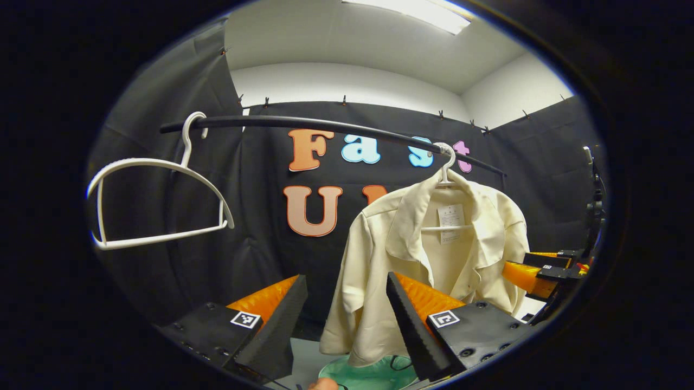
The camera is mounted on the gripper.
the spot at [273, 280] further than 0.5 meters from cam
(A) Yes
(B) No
(A)
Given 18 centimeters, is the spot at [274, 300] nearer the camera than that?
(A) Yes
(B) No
(A)
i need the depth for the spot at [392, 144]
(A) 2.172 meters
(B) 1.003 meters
(B)
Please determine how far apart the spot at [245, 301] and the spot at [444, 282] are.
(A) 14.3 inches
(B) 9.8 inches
(A)
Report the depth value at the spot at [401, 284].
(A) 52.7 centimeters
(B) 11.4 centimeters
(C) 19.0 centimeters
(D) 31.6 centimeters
(B)
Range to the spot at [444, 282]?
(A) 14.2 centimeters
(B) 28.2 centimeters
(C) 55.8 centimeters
(B)
